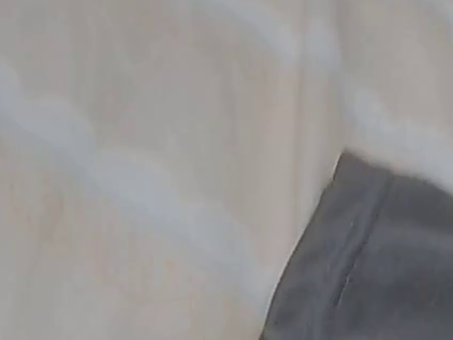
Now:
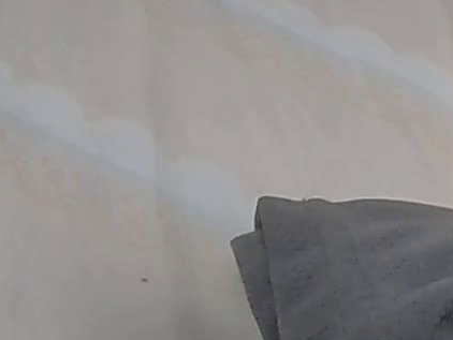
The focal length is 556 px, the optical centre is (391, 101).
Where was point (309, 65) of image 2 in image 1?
out of view
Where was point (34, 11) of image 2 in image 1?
out of view
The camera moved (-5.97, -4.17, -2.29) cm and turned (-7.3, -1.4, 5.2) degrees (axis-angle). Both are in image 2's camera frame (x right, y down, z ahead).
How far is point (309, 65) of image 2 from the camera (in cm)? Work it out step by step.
Same point in image 1: out of view, so can't triangulate
Estimated depth ≈ 20.5 cm
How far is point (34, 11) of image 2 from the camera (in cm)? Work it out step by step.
Same point in image 1: out of view, so can't triangulate
Estimated depth ≈ 18.0 cm
